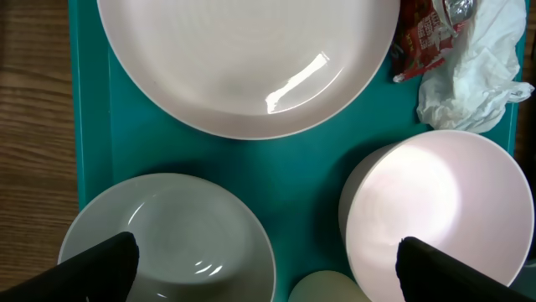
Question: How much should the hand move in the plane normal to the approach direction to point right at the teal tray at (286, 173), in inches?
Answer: 0.5 inches to the right; 1.1 inches down

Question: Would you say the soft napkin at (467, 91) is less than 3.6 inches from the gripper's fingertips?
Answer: No

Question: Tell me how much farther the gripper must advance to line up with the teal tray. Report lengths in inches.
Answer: ~3.9 inches

